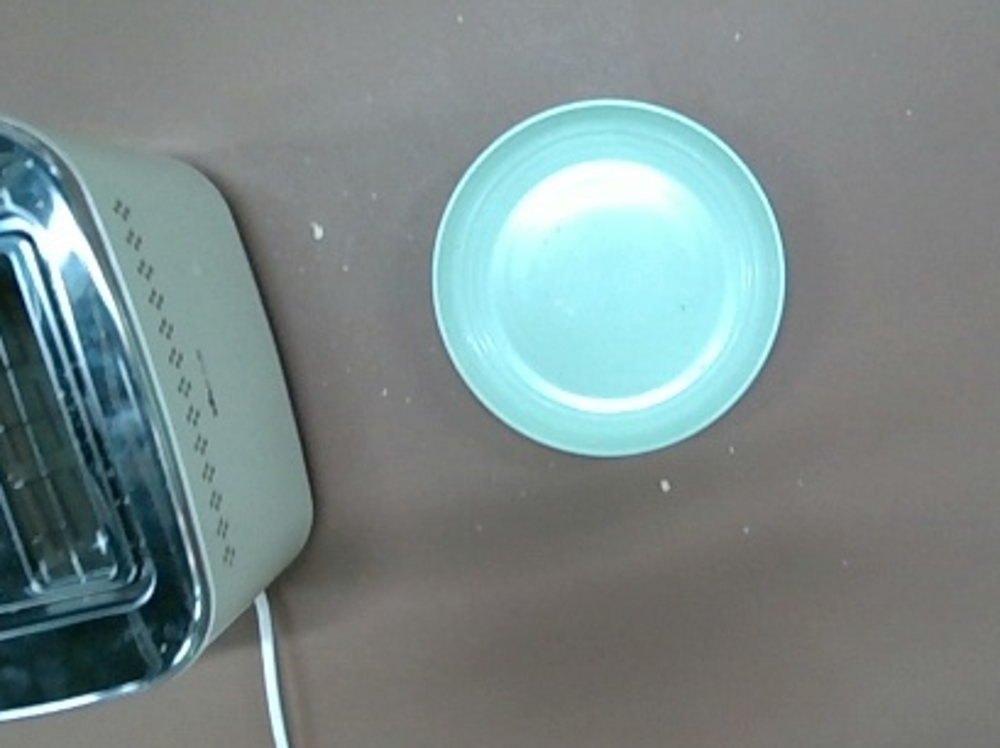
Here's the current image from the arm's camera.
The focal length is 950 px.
Input: What does the mint-green plate measure across?
(a) 27.9 cm
(b) 19.8 cm
Output: (b) 19.8 cm
